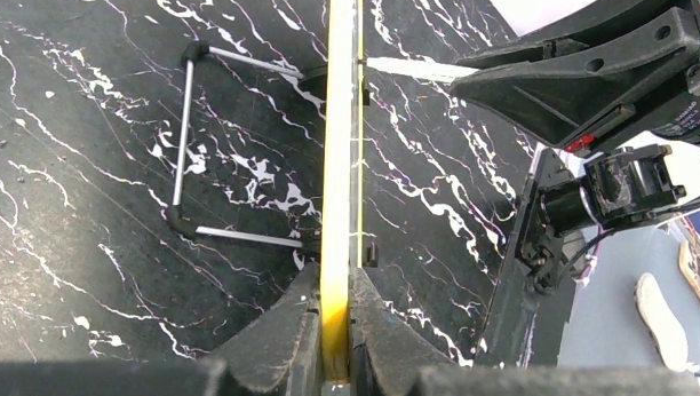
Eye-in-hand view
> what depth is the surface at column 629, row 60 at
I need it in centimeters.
25.4
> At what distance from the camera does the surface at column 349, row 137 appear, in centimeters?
12.8
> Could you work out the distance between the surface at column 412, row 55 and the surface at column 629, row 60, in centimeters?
33.5
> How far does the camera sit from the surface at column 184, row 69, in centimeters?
37.9
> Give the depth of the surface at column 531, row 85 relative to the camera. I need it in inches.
11.5
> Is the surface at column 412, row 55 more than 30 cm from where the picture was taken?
yes
